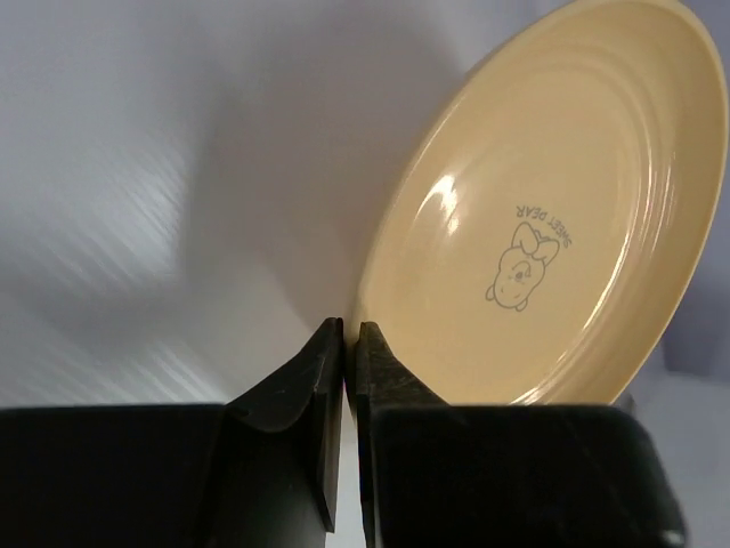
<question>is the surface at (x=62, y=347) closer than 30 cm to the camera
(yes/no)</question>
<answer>yes</answer>
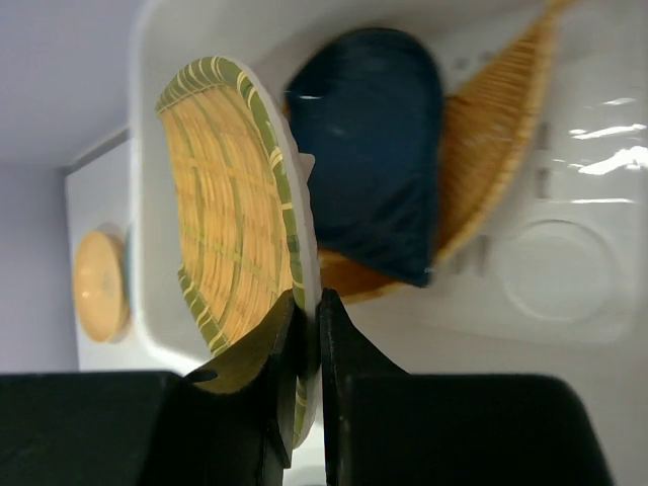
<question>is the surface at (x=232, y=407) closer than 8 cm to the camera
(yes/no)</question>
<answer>yes</answer>
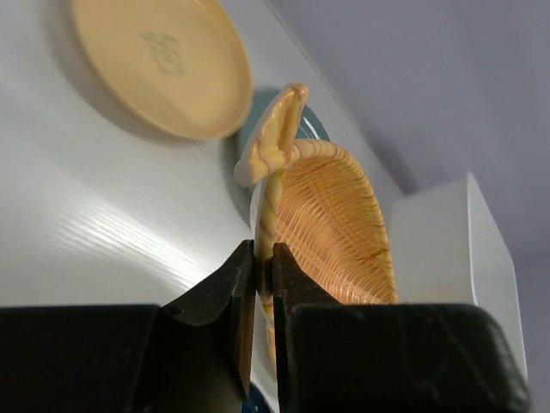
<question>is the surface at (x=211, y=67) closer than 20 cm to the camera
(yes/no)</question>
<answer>no</answer>
